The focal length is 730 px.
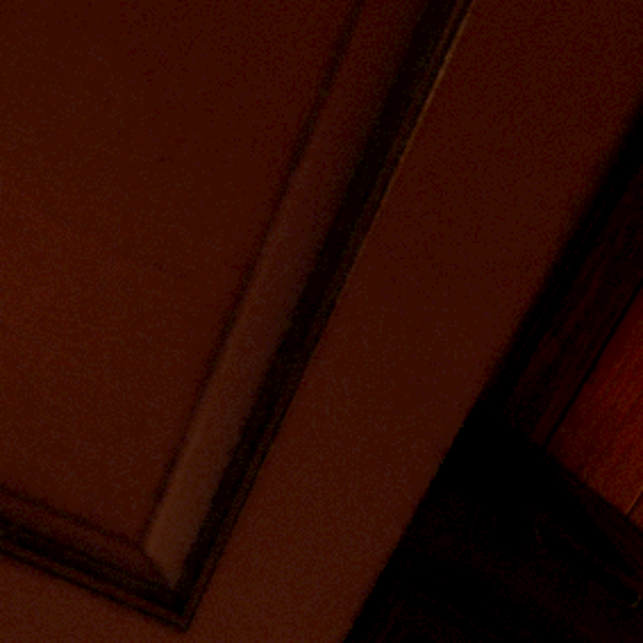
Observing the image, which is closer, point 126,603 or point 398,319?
point 398,319

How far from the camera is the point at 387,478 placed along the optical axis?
654 millimetres

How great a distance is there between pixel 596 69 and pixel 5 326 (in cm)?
51

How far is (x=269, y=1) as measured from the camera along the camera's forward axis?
576mm

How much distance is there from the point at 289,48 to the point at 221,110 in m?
0.07

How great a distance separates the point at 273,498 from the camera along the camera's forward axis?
657mm

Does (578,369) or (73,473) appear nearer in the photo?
(73,473)

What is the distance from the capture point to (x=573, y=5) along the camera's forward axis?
58 cm

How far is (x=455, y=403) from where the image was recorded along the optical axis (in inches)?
25.2

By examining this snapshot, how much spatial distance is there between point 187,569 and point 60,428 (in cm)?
19

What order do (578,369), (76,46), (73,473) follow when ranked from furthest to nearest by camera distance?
(578,369) > (73,473) > (76,46)

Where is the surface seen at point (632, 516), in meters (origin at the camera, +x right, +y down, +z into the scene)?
(0.55, 0.37, 1.41)

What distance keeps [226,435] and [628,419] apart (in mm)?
947

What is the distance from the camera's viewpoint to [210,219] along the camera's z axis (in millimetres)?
607

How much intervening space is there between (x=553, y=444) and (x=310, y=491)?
844 millimetres

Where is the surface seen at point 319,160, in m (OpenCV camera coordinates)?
(-0.01, -0.13, 0.61)

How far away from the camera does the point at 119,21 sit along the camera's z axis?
58 cm

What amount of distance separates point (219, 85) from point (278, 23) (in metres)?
0.06

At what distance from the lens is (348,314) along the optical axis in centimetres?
62

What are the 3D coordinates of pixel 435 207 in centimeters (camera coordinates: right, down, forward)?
(8, -9, 61)

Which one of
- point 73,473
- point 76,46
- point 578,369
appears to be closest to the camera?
point 76,46

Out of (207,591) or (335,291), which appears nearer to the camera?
(335,291)

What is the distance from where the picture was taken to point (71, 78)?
582 millimetres
